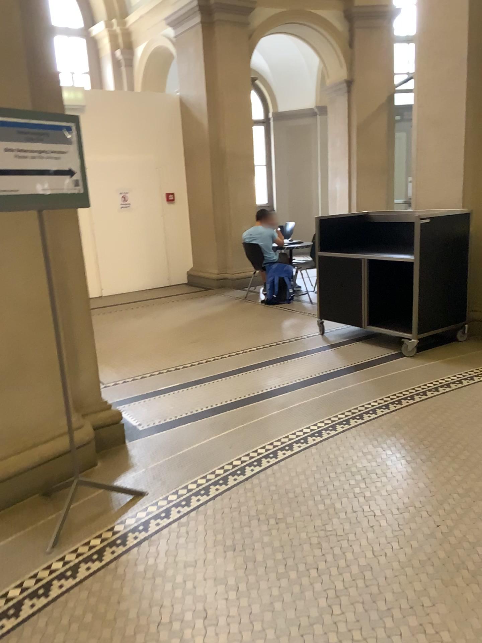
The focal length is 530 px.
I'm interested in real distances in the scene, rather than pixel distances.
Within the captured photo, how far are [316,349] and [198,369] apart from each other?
1.13 m

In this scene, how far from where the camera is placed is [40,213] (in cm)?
270

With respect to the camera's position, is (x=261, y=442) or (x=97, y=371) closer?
(x=261, y=442)

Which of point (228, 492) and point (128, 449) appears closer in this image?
point (228, 492)

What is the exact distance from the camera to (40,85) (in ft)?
9.14

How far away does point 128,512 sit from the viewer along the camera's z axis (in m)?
2.51

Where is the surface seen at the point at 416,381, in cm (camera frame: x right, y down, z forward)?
(130, 46, 399)

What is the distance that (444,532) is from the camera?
2240 millimetres

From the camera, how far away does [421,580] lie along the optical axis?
198cm

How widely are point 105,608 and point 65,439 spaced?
112cm

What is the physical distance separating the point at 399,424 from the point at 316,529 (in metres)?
1.21

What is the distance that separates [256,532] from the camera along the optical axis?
2309 millimetres

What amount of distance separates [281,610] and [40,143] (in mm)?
2043

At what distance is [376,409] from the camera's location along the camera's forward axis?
11.6ft

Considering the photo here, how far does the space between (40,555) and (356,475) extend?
152 centimetres

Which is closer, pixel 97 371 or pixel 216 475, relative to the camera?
pixel 216 475

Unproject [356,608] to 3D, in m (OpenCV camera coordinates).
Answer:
(0.40, 1.00, 1.86)

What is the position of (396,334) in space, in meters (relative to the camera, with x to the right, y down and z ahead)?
(1.40, 0.13, 4.86)

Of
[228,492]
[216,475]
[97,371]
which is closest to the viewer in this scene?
[228,492]

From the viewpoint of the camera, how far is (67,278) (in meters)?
2.99

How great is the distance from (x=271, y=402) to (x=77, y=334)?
1440mm

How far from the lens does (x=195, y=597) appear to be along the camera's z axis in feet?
6.40

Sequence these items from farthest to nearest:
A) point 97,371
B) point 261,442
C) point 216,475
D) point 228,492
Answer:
point 97,371 > point 261,442 > point 216,475 > point 228,492
